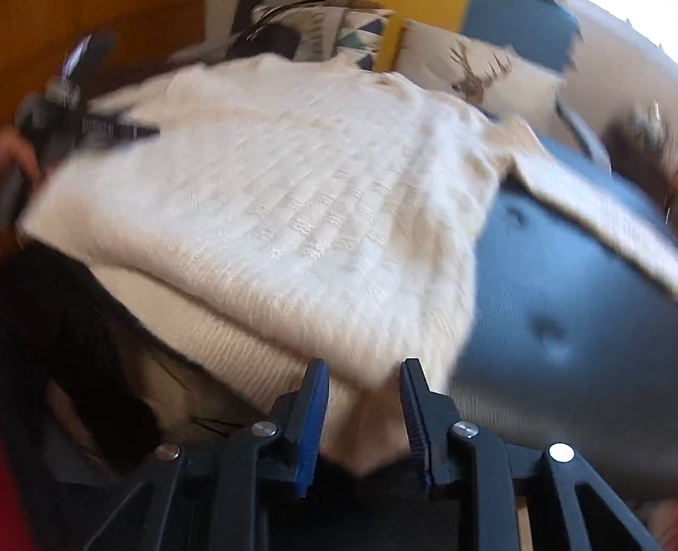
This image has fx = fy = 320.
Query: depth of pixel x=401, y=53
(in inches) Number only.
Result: 33.9
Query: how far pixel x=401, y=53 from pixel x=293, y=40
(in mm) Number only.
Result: 350
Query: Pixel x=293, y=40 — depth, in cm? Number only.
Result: 80.5
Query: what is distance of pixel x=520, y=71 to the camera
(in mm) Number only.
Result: 722
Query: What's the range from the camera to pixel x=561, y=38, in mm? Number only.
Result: 658
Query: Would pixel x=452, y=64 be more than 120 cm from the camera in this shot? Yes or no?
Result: no
